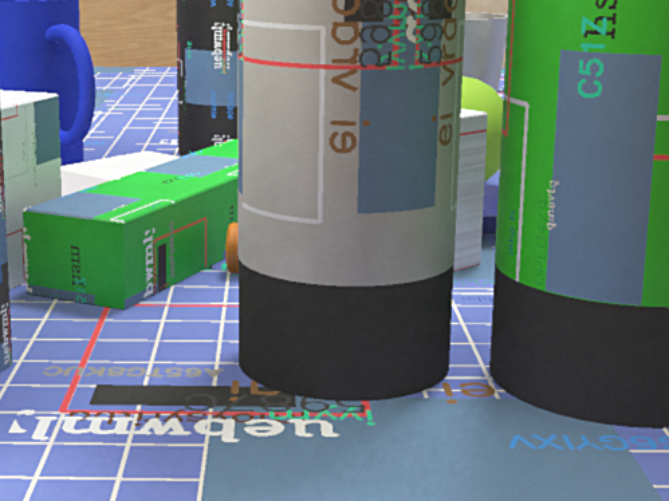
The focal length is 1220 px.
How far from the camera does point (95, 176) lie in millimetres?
650

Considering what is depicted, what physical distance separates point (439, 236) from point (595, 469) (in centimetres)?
9.2

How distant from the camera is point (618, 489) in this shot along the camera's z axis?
350 mm

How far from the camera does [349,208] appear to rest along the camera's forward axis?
0.390 m

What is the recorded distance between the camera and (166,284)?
524mm

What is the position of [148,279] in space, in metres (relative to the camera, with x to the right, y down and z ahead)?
(-0.078, 0.012, 0.508)

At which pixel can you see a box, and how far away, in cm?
(134,231), 49.3 cm

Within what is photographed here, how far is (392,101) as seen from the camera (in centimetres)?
38.3

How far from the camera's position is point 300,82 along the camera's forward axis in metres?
0.383

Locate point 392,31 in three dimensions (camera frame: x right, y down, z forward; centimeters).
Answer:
(1.8, -6.8, 37.8)

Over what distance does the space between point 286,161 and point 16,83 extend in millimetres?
377

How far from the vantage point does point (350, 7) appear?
0.374 m

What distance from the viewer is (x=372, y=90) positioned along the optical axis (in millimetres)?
381
